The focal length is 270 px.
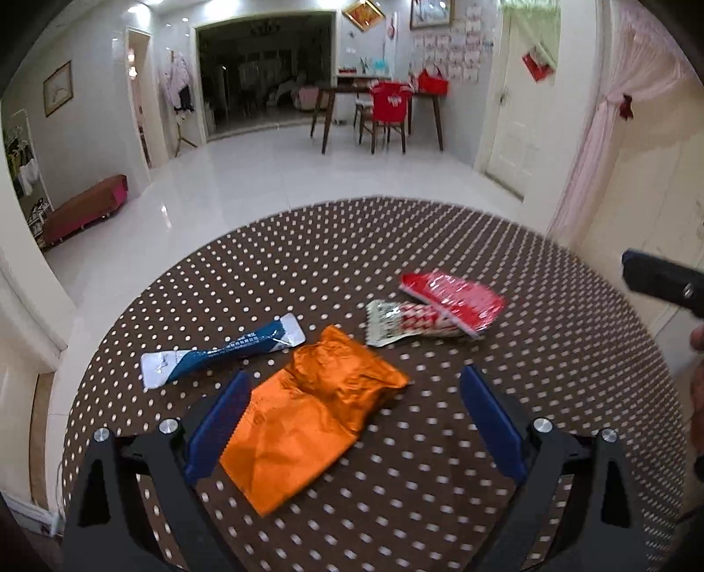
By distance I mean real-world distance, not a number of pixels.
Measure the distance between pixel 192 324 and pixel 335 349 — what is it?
0.353ft

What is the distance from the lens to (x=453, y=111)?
8.073 ft

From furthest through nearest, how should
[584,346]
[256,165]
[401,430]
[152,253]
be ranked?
[256,165] → [152,253] → [584,346] → [401,430]

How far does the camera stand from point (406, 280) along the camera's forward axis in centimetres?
19.3

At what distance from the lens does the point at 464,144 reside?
2.526 meters

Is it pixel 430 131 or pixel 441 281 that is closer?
pixel 441 281

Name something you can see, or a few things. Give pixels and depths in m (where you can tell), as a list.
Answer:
- round brown dotted table (440, 247): 0.232 m
- low red bench (84, 207)
- orange foil wrapper (308, 414): 0.124 m
- red-covered chair (387, 110): 2.240 m

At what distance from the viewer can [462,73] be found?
2053mm

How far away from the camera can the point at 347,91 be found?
223.2cm

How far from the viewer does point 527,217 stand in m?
1.639

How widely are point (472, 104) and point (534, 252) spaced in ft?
9.604

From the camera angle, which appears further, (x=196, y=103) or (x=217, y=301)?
(x=196, y=103)

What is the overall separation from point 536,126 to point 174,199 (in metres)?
3.274

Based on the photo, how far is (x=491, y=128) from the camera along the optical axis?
2.136m

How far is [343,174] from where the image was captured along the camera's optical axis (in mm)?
2169

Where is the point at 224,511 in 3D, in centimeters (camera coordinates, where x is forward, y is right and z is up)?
(8.7, -6.2, -10.3)

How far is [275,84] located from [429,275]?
558.3cm

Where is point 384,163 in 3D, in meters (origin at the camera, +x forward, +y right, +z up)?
(2.390, 0.271, 1.251)
